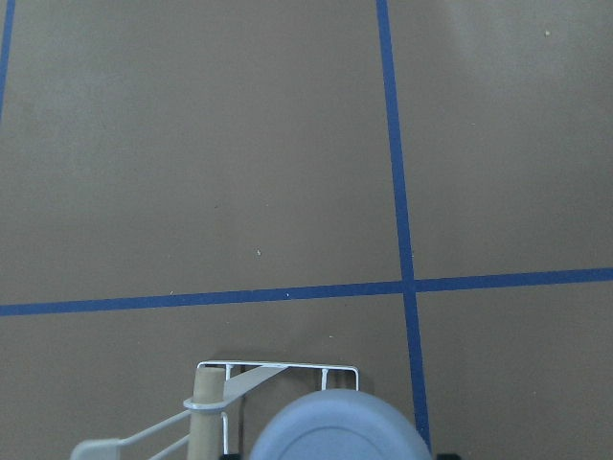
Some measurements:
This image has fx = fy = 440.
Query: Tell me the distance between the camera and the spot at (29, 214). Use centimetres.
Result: 43.3 cm.
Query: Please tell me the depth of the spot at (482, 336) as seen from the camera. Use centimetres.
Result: 35.0 cm.
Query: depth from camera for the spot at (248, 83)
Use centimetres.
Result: 42.3 cm.
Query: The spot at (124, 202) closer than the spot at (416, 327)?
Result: No.
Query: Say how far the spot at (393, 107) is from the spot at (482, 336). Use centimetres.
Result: 20.8 cm.
